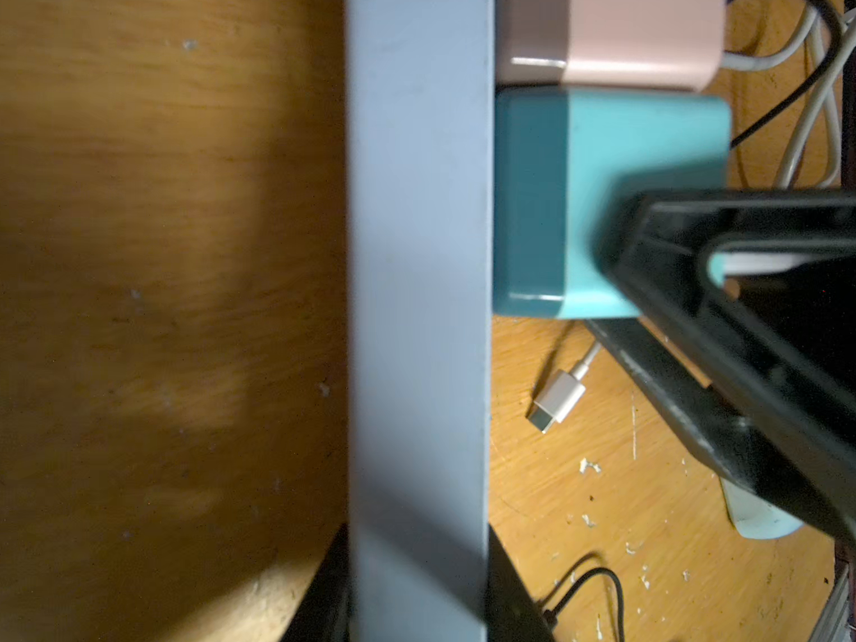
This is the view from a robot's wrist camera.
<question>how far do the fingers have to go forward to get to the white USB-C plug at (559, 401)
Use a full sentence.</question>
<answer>In the gripper's forward direction, the gap from the tips to the white USB-C plug at (559, 401) measures 56 millimeters.</answer>
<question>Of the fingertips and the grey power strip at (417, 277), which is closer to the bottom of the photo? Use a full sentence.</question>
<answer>The fingertips are nearer the bottom of the photo than the grey power strip at (417, 277).</answer>
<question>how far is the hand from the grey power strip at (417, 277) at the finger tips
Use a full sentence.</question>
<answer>Distance from the claw tips to the grey power strip at (417, 277) is estimated at 65 millimeters.</answer>
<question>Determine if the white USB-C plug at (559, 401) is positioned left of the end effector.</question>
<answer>No.</answer>
